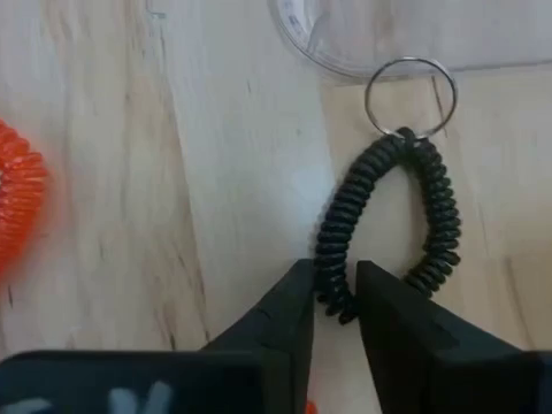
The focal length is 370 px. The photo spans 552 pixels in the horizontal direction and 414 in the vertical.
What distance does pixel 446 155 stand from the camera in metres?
0.116

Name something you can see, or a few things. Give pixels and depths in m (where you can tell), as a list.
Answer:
- black spring keychain [391,219]: 0.112 m
- ring [330,274]

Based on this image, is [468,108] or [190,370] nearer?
[190,370]

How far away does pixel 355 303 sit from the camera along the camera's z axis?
0.108 metres

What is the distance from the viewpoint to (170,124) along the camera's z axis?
0.360 feet

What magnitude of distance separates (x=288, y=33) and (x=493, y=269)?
9.8 cm

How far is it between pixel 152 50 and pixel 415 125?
83mm

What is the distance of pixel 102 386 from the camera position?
0.037 meters

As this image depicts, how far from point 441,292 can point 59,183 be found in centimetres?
11.6

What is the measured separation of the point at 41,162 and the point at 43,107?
0.054ft

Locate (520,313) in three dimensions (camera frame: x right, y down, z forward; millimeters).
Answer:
(79, 34, 114)

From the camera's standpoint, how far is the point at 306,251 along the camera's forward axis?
0.362ft

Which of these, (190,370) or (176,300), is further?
(176,300)

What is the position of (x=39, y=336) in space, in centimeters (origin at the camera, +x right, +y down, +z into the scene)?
(-6.3, 3.4, 10.3)

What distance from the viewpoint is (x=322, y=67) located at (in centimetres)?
11.5

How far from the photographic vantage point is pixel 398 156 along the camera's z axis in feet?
0.364

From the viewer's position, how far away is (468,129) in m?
0.118
